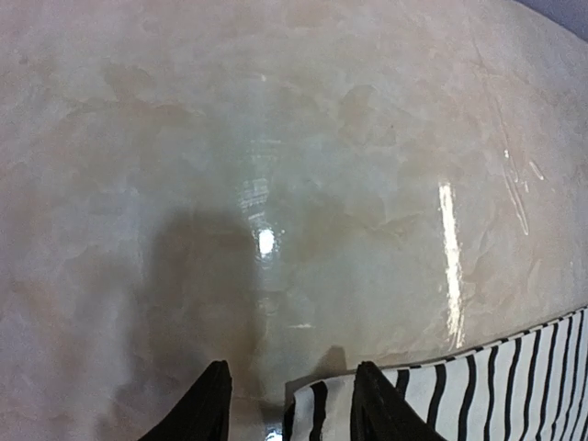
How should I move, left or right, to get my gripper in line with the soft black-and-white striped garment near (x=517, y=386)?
To reach the soft black-and-white striped garment near (x=517, y=386), the hand has to go right.

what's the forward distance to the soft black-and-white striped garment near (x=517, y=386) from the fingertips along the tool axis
Counting only the direction the gripper points, the soft black-and-white striped garment near (x=517, y=386) is ahead of the jaw tips by 1.2 centimetres.

